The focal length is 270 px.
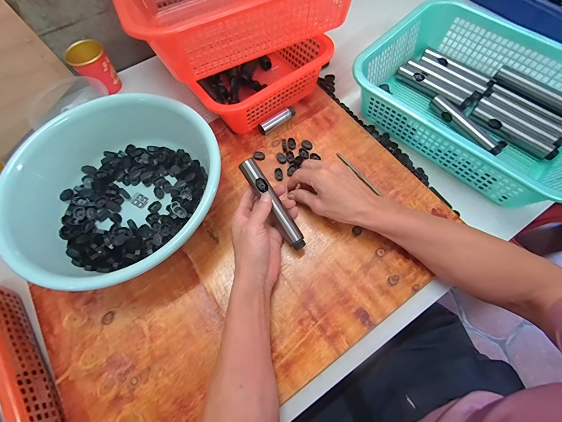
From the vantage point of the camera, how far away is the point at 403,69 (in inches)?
21.66

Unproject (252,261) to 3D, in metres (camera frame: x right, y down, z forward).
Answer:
(-0.036, 0.065, 0.341)

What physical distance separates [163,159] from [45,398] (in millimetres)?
363

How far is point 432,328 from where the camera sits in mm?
526

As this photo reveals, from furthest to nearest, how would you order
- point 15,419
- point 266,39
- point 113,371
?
point 266,39, point 113,371, point 15,419

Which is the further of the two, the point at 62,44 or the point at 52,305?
the point at 62,44

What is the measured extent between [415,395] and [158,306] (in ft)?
1.358

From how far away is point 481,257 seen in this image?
1.111 feet

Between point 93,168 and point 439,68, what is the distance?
693 millimetres

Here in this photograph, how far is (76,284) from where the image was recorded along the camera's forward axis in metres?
0.309

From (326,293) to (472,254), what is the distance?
7.79 inches

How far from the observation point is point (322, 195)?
38.6cm

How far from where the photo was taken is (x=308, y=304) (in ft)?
1.261

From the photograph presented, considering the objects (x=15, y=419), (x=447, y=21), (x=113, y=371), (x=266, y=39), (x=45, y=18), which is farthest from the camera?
(x=447, y=21)

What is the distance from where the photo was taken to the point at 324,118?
0.522m

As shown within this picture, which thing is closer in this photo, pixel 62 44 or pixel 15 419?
pixel 15 419

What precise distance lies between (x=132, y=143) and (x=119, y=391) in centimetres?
38.6

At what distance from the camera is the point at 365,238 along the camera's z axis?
42.2 cm

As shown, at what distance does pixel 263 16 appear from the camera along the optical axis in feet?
1.278

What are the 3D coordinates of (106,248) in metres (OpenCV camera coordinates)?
(-0.258, 0.056, 0.395)

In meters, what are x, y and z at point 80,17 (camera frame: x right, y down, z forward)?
(-0.378, -0.364, 0.502)

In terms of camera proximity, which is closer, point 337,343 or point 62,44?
point 337,343

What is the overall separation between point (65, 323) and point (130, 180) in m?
0.235
